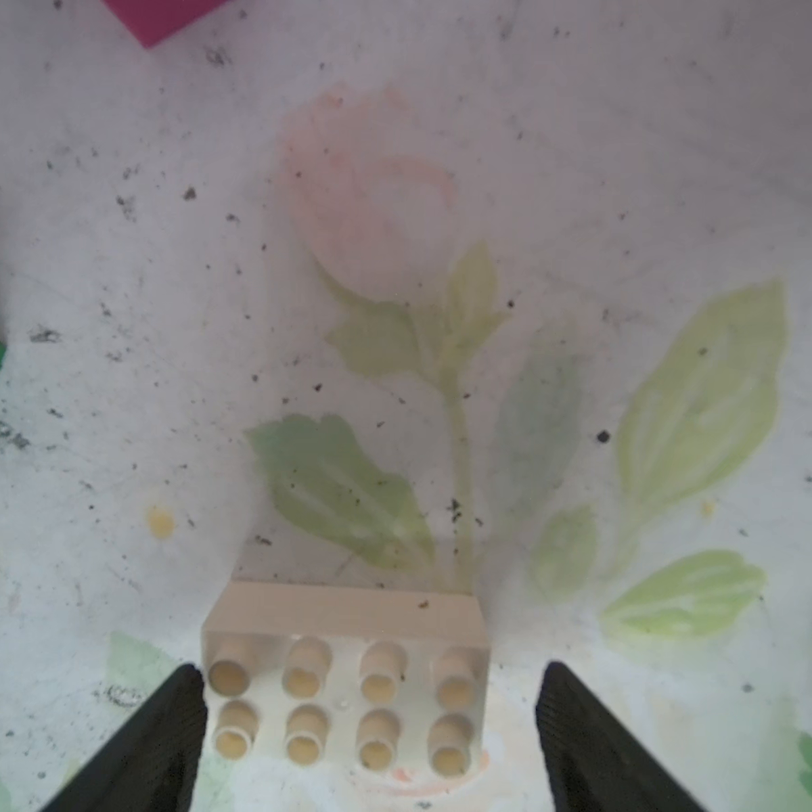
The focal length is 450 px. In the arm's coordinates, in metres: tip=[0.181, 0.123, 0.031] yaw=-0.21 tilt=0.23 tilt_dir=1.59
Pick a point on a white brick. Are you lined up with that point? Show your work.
White brick: pixel (345, 612)
Spot straight below the gripper: (373, 680)
Gap right in the picture ≈ -0.008 m
Gap up in the picture ≈ 0.007 m
Picture right, in the arm's axes = (cos(yaw), sin(yaw)) = (cos(-0.21), sin(-0.21)) = (0.978, -0.208)
Picture up, in the arm's axes = (-sin(yaw), cos(yaw)) = (0.208, 0.978)
Move = gap right * picture right + gap up * picture up = -0.008 * (0.978, -0.208) + 0.007 * (0.208, 0.978) = (-0.006, 0.009) m
Goal = tip + move = (0.181, 0.123) + (-0.006, 0.009) = (0.175, 0.132) m
Length of the move = sqrt((-0.006)^2 + 0.009^2) = 0.011 m
Lined up (within 0.02 m)? 0.011 < 0.02, so yes
